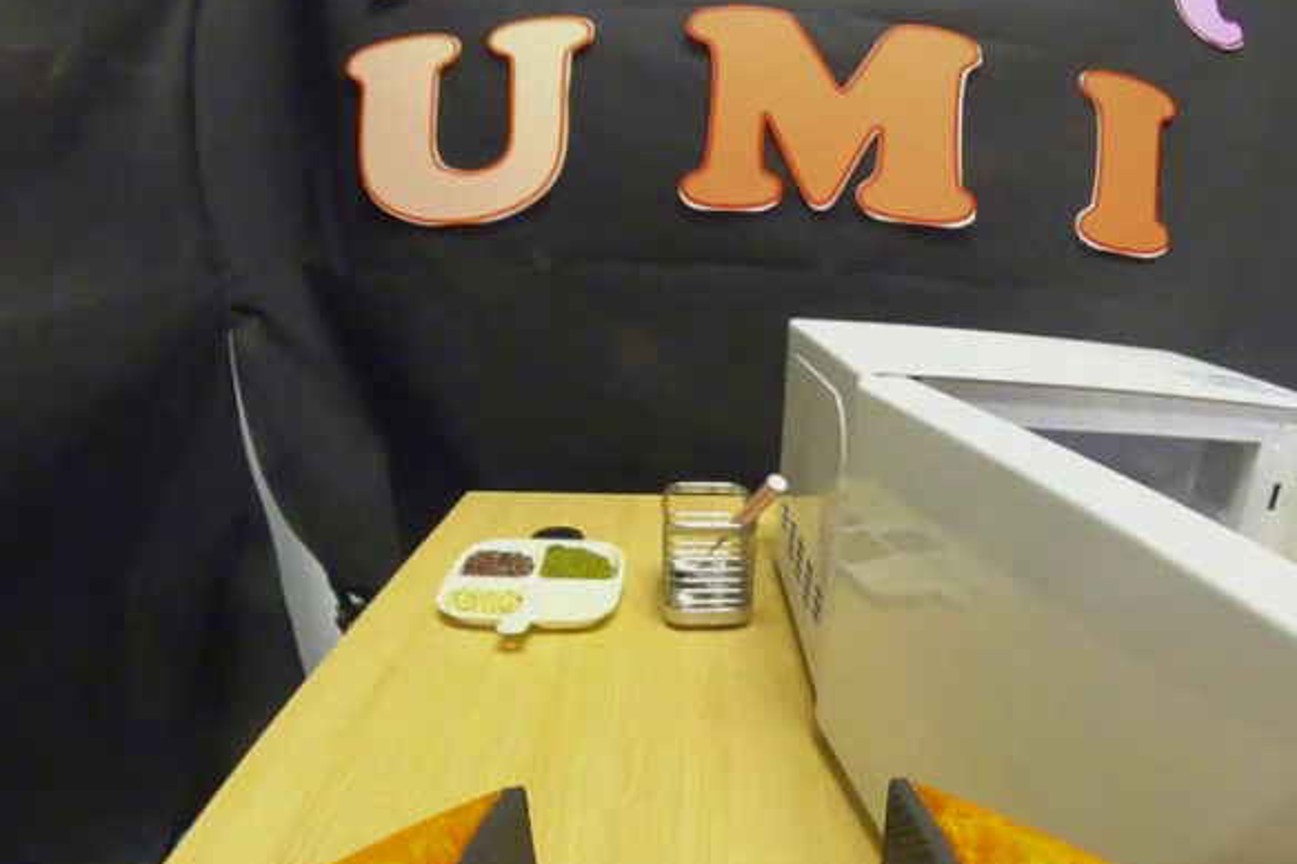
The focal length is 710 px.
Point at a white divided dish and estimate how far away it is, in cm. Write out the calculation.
Location: (560, 603)
Opposite edges: (440, 588), (622, 588)
Size in the image = 622 - 440 = 182 px
Actual size: about 16.5 cm
Depth = focal length * actual size / size in the image = 710 * 16.5 / 182 = 64.4 cm
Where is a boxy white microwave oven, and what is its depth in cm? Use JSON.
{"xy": [1082, 525], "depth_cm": 20.5}
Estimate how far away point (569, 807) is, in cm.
37.9
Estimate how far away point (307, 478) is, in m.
1.014
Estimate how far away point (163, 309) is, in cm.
70.7
